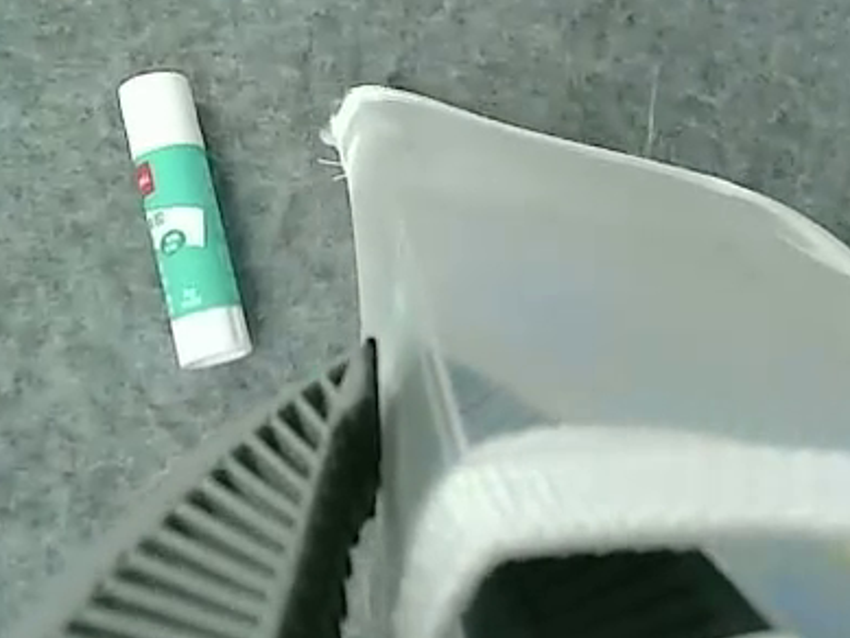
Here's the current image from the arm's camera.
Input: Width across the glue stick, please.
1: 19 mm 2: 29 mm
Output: 1
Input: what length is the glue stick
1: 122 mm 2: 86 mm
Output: 2
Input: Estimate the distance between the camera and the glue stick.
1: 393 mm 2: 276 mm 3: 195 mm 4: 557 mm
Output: 2
